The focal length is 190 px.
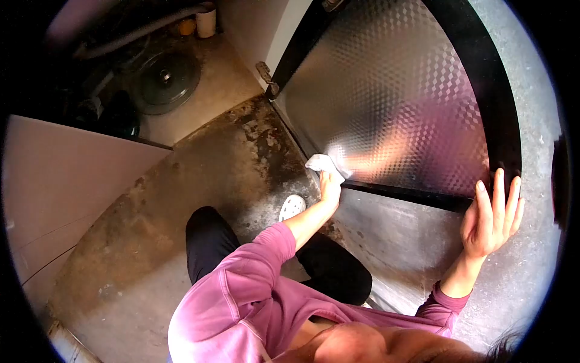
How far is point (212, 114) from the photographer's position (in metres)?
0.548

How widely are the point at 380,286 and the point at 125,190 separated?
1.274 metres

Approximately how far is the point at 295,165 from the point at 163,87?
60.9 cm

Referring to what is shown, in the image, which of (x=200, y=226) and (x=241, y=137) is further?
(x=241, y=137)

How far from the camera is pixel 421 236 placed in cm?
32.7

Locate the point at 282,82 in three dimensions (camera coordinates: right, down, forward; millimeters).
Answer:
(-4, -273, 457)

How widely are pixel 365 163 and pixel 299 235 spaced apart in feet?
0.973

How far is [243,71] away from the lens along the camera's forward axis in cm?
55.3

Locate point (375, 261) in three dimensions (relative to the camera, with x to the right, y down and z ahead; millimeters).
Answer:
(369, 319, 630)

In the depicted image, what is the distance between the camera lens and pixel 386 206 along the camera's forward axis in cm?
41.7

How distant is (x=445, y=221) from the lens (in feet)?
0.783

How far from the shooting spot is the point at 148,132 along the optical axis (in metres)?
0.484

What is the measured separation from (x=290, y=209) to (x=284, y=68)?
511 mm

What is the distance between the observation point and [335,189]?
0.491 meters

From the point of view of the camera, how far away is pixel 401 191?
31.3 centimetres

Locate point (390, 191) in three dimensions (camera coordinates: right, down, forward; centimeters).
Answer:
(21.8, 1.9, 33.1)

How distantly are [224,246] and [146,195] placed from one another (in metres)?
0.427

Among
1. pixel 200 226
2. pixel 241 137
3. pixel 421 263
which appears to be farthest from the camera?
pixel 241 137

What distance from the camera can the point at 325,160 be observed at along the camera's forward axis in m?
0.525

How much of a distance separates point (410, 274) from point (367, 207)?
0.282 metres

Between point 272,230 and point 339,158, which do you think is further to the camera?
point 339,158

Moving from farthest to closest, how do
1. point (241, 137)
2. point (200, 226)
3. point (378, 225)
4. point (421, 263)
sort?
point (241, 137), point (200, 226), point (378, 225), point (421, 263)

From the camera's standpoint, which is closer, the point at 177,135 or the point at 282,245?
the point at 282,245
